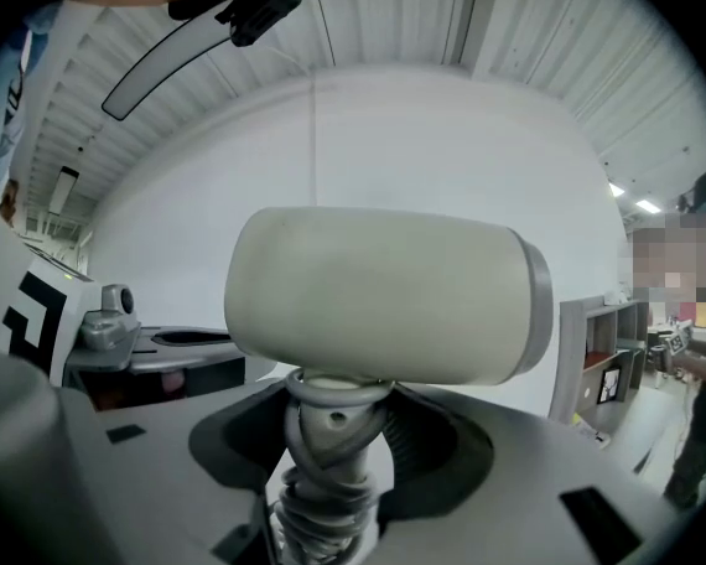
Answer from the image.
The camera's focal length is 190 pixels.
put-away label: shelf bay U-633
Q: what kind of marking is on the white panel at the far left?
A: blocky black and white marker pattern
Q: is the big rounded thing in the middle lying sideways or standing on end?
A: lying sideways
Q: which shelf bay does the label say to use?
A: U-633
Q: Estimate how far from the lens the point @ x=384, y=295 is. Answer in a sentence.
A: In this image, the depth of the point @ x=384, y=295 is roughly 2.2 inches.
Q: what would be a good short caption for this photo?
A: fisheye view of a pale cylinder in a workshop
